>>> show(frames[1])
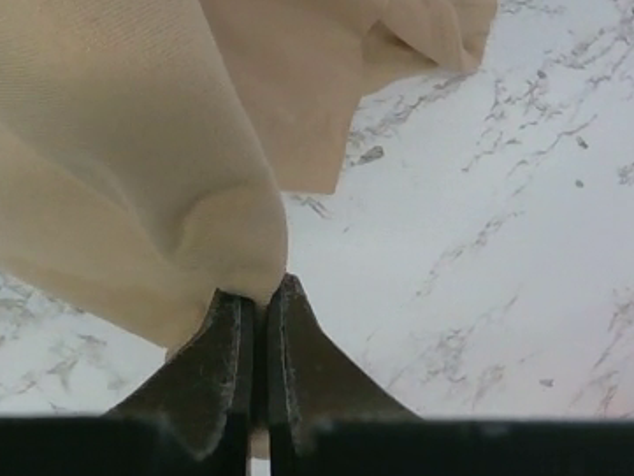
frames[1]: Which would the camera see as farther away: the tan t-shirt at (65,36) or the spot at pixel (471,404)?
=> The spot at pixel (471,404).
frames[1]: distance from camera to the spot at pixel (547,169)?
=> 16.3 in.
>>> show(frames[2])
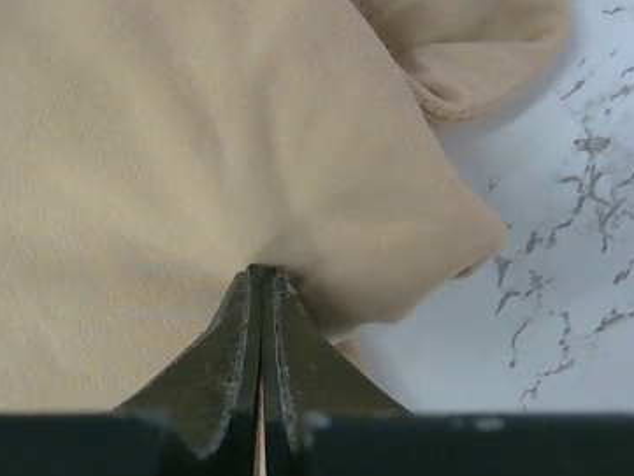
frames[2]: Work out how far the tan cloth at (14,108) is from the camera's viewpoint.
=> 5.7 in.
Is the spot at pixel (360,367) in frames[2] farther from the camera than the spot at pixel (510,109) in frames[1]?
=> No.
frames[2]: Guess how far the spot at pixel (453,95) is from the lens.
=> 5.8 in.
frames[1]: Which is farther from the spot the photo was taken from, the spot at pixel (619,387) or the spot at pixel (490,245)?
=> The spot at pixel (619,387).
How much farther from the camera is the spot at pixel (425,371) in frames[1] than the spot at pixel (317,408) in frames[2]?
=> 13.7 in.
